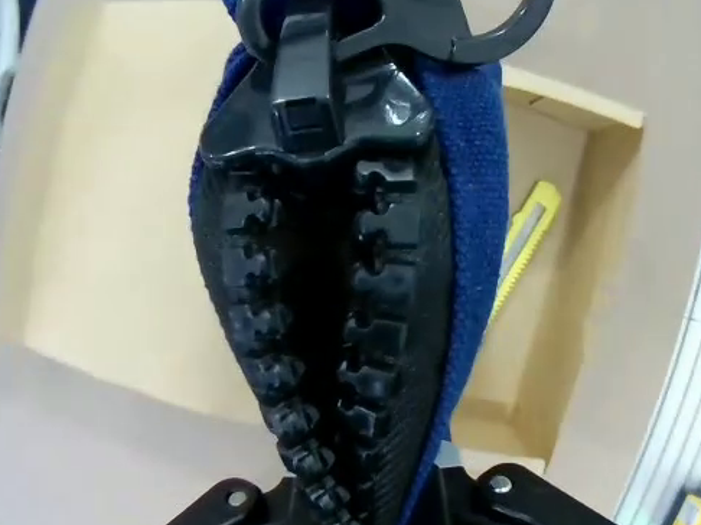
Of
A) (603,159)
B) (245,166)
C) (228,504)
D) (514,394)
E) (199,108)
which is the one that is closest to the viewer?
(245,166)

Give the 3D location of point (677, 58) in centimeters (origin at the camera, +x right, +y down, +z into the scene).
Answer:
(26.7, -17.0, 34.9)

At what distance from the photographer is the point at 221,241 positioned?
75 millimetres

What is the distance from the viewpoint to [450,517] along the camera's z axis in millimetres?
92

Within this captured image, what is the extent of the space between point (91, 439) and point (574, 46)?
0.505 meters

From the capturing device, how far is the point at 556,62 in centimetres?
35.3

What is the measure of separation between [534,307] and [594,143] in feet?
0.430

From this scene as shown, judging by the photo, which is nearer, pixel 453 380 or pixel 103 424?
pixel 453 380

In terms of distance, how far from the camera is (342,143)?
2.82 inches

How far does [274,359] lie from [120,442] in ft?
1.276

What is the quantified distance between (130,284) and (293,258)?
250 mm

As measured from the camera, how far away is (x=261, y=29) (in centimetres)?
7.7

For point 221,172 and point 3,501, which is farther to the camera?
point 3,501

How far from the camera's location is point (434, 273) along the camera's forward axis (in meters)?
0.075

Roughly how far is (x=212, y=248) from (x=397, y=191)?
1.13 inches

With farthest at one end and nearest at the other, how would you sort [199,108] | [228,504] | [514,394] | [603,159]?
[514,394], [603,159], [199,108], [228,504]

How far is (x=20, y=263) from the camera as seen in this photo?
298 mm

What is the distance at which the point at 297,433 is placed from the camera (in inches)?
3.01

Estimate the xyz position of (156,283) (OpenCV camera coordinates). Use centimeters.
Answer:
(-11.4, 1.2, 29.2)

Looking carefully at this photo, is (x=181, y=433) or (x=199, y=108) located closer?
(x=199, y=108)

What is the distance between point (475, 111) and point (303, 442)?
0.059m

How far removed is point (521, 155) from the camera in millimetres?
363

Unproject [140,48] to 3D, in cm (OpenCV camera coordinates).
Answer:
(-13.1, -13.2, 28.7)
